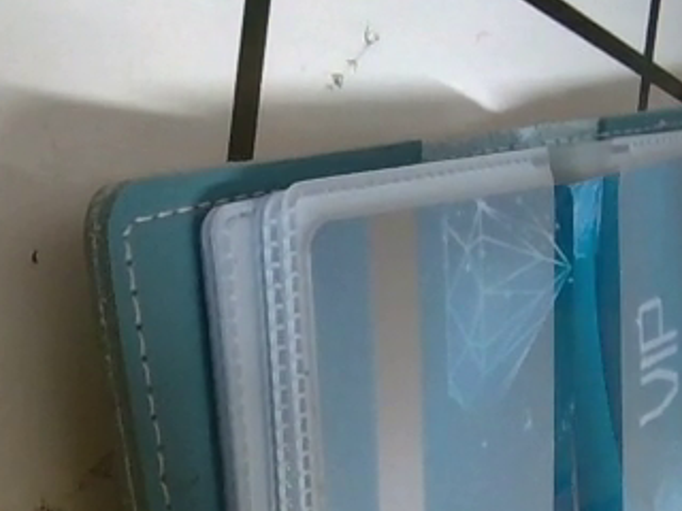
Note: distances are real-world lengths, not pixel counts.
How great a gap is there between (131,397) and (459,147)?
56 millimetres

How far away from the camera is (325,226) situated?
0.089 metres

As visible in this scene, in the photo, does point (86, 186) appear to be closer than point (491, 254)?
Yes

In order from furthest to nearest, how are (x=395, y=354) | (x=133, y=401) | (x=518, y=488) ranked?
(x=518, y=488), (x=395, y=354), (x=133, y=401)

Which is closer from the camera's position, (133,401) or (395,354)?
(133,401)

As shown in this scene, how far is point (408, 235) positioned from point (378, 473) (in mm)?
28

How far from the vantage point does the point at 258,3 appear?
0.101 meters

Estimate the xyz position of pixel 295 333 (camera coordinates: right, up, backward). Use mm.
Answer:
(-5, -8, -86)

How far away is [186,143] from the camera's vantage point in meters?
0.093

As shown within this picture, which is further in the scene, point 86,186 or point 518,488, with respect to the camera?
point 518,488

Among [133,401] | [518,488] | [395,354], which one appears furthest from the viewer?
[518,488]

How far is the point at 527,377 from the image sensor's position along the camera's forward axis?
0.394 ft

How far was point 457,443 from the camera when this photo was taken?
10.9 centimetres

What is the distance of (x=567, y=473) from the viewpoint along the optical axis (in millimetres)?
130

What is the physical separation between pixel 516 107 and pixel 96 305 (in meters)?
0.087

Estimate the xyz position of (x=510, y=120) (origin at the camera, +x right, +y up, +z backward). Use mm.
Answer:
(26, 21, -142)

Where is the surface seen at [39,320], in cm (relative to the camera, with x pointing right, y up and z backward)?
(-3.0, -0.6, -8.0)

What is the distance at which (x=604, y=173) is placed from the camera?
13.2 centimetres

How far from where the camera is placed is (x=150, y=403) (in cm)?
7.5

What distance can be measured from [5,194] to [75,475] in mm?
29

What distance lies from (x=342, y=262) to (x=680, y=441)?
93 mm

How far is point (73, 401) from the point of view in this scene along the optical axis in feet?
0.270
